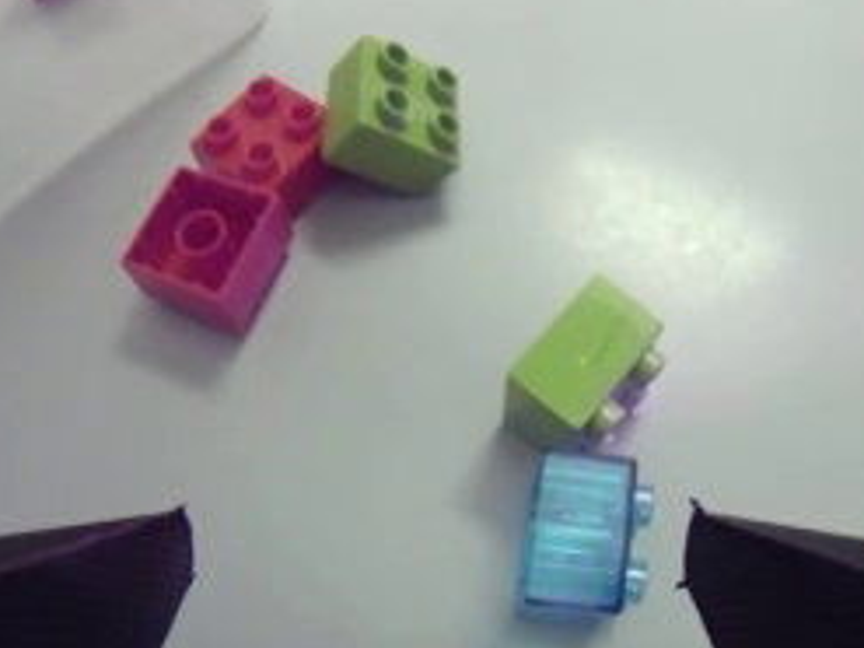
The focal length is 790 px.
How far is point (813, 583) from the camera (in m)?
0.074
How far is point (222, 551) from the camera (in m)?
0.179
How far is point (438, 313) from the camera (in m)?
0.203
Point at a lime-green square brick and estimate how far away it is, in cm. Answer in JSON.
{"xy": [393, 92], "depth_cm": 19.3}
